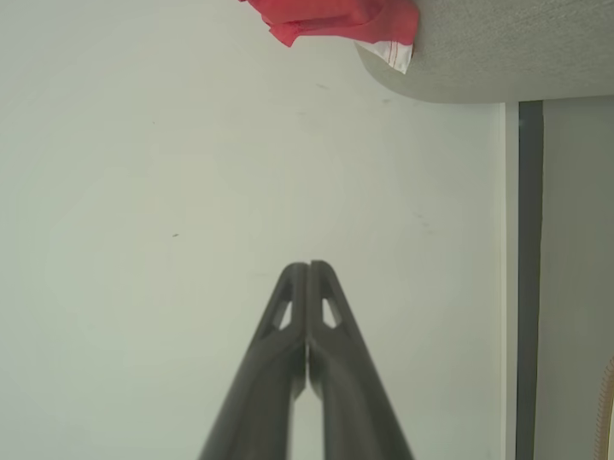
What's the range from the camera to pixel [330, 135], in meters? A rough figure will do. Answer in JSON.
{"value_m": 0.64}

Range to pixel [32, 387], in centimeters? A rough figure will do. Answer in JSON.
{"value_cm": 65}

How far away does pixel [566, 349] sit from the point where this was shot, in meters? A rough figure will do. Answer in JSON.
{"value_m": 0.62}

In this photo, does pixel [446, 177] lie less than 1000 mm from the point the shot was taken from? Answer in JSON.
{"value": true}

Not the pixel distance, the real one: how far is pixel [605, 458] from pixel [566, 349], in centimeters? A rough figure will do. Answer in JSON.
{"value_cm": 23}

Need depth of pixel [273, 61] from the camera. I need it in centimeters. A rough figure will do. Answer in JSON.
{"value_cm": 61}

